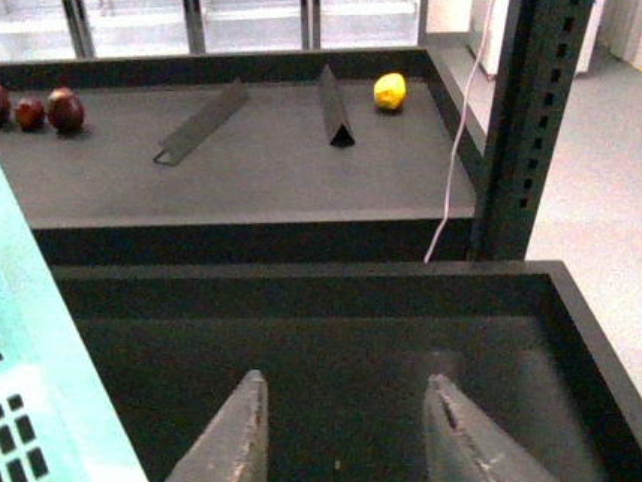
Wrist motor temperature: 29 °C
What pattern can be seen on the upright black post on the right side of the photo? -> The post has rows of small holes running along its length.
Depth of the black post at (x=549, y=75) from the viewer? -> Depth: 617 millimetres.
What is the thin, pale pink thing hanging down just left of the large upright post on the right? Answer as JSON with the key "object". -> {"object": "cord"}
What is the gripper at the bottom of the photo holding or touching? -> The gripper is open and isn't holding anything between its fingers.
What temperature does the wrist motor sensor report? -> 29 °C
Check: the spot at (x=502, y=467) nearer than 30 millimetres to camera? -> No
